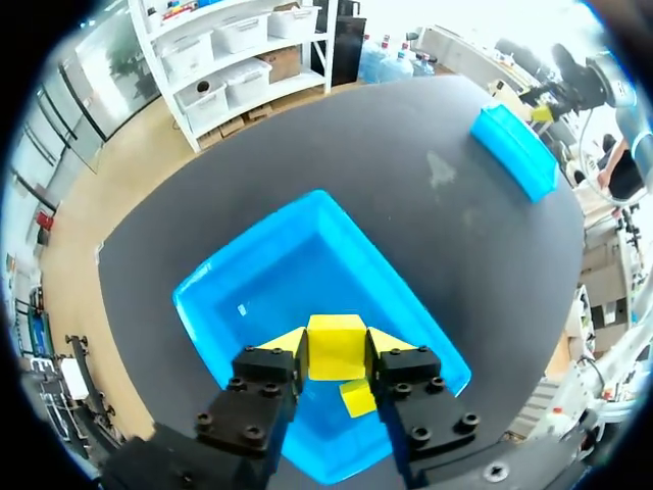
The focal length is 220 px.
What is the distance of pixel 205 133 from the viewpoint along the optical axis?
111.7 cm

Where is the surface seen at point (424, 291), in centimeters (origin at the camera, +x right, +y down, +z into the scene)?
(10.4, 5.0, 23.5)

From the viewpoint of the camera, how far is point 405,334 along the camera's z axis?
0.207 m

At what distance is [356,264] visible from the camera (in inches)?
8.39

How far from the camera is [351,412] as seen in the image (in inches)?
6.21

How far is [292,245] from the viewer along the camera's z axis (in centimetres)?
22.9

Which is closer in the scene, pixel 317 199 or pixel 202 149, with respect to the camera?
pixel 317 199

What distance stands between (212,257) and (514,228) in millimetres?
439

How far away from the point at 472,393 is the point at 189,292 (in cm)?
35.2

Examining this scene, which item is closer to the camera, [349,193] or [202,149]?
[349,193]

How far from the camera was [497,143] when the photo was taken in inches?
12.16

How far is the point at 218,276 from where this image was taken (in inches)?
6.80

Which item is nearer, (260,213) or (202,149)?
(260,213)

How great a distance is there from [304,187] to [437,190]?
0.628 feet

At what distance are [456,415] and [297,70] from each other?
1.818 meters

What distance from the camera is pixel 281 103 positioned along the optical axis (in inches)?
50.72

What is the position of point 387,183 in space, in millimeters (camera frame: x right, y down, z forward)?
(70, -91, 280)
